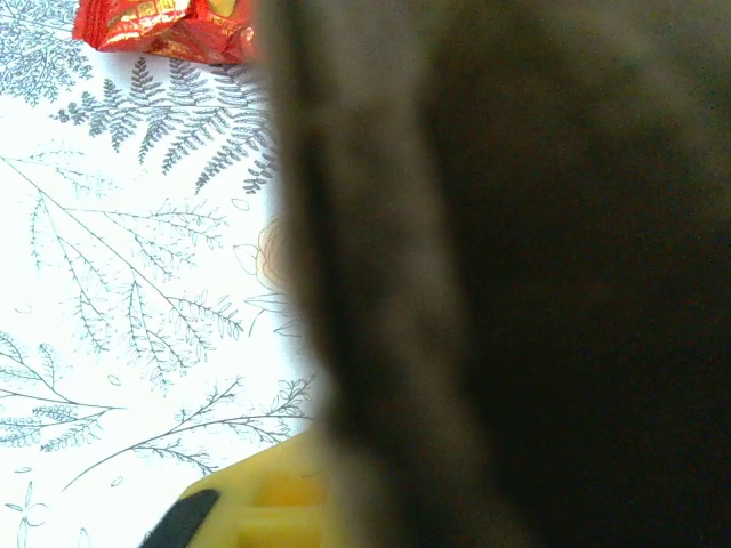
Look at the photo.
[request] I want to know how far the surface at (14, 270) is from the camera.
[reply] The camera is 172 mm from the surface at (14, 270).
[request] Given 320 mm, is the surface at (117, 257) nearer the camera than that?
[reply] yes
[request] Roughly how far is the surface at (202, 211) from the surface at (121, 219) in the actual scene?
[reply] Straight line: 33 mm.
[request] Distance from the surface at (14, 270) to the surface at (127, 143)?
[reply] My estimate is 71 mm.
